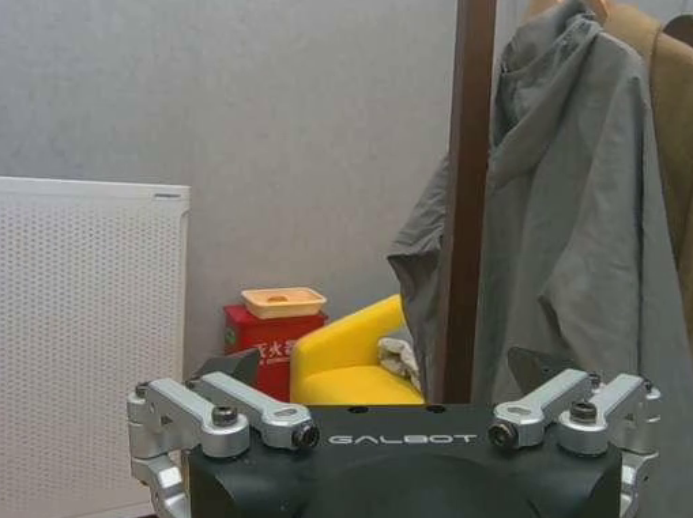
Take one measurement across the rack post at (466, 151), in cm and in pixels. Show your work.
Physical span: about 4.0 cm
Opposite edges: (450, 150), (488, 153)
Span in the image = sqrt((488 - 450)^2 + (153 - 150)^2) = 38 px
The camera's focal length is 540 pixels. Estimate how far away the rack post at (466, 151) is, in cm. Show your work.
Depth = focal length * physical span / span in the image = 540 * 4.0 / 38 = 56.8 cm
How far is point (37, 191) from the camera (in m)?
1.389
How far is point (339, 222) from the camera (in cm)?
227.6
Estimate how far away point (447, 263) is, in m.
0.584
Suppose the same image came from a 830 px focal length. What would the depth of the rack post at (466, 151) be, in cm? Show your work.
Depth = focal length * physical span / span in the image = 830 * 4.0 / 38 = 87.4 cm
